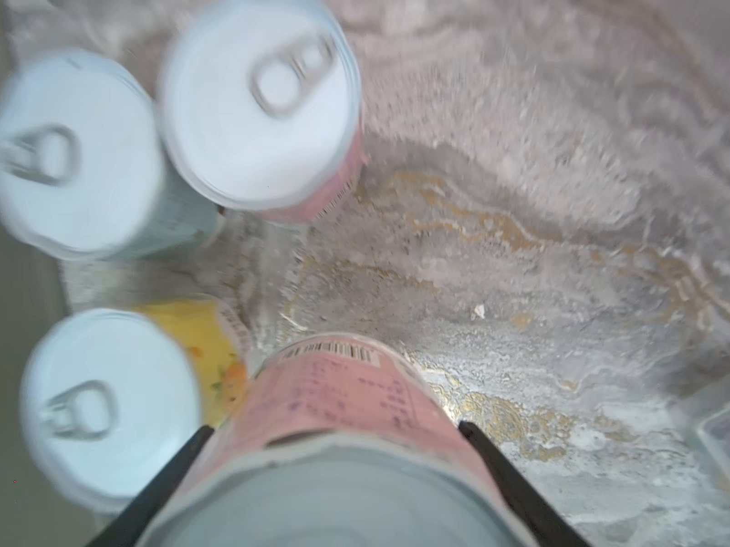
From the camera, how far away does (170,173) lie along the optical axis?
11.2 cm

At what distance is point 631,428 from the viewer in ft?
0.574

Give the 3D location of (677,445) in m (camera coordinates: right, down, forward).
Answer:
(0.154, 0.080, 0.175)

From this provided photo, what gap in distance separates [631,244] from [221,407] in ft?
0.691

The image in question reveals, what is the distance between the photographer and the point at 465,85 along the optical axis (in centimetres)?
16.7

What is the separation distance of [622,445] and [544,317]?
2.80 inches

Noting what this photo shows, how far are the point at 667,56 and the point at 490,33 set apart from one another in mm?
84

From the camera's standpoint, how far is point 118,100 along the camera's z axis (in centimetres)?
10.6

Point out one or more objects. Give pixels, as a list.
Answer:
- pink-labelled can (338, 393)

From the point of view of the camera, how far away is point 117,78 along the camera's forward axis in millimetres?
106

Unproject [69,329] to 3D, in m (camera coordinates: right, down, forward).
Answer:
(-0.116, 0.021, 0.107)

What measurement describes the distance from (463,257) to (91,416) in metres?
0.182

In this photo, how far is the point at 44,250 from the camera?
0.348ft

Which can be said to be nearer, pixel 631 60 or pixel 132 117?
pixel 132 117

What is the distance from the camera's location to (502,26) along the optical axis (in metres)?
0.166

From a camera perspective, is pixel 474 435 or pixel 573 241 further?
pixel 573 241

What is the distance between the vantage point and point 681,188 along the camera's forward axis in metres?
0.171
